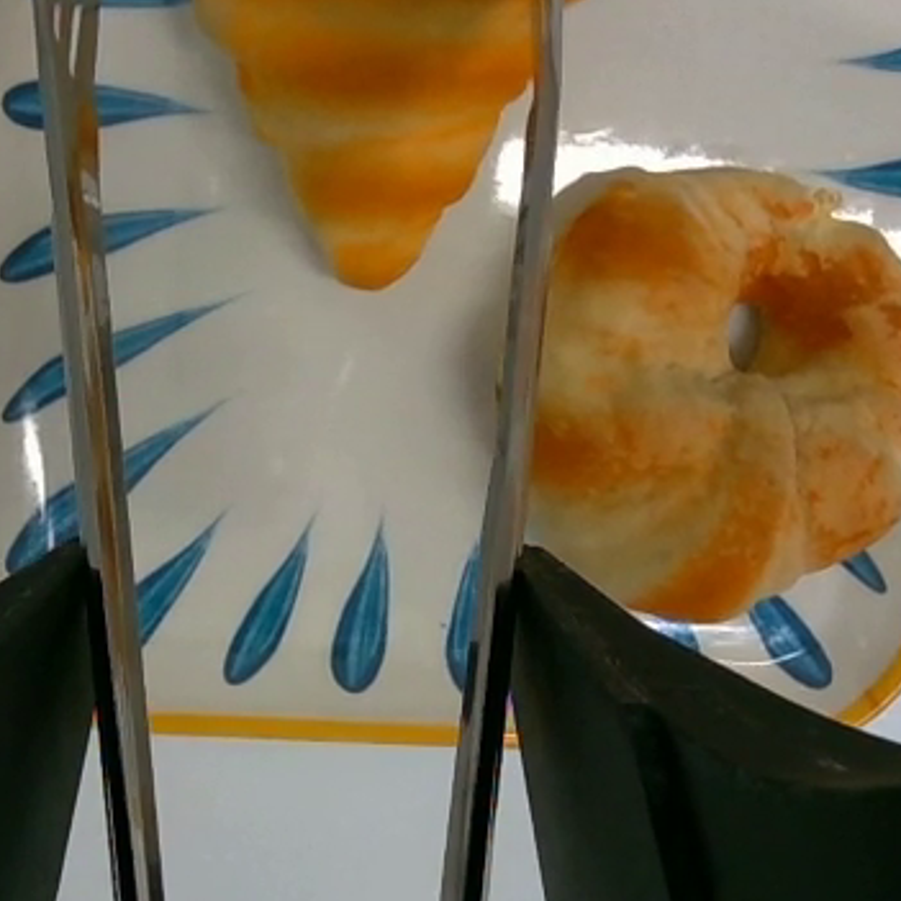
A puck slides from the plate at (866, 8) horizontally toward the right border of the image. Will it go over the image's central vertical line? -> no
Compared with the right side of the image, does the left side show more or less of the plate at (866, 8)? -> less
